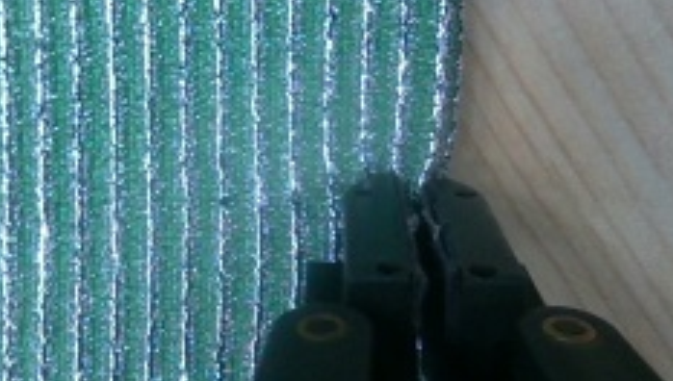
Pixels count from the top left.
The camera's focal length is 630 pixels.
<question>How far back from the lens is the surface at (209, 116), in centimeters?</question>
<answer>about 10.3 centimetres</answer>
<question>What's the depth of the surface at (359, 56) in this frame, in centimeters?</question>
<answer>about 9.8 centimetres</answer>
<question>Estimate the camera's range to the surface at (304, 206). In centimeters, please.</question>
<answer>about 10.4 centimetres</answer>
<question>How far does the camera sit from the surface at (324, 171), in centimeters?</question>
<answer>about 10.2 centimetres</answer>
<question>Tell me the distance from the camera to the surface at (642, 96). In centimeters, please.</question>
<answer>about 11.2 centimetres</answer>
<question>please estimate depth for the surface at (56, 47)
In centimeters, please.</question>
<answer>about 10.3 centimetres</answer>
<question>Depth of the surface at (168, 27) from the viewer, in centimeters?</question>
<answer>about 10.1 centimetres</answer>
